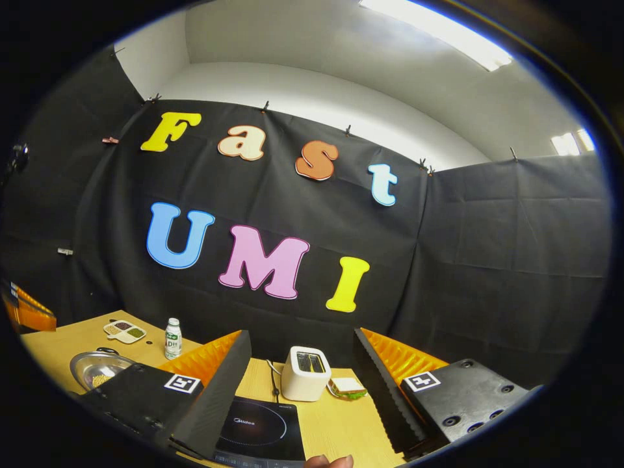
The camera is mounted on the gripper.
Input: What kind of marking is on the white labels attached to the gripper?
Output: A black-and-white square marker
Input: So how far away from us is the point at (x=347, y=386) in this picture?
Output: ~60.6 centimetres.
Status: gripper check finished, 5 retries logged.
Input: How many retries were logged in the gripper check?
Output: 5 retries
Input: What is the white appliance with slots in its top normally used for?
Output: Toasting bread
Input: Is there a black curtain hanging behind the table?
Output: Yes, there is
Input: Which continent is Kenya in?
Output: Africa
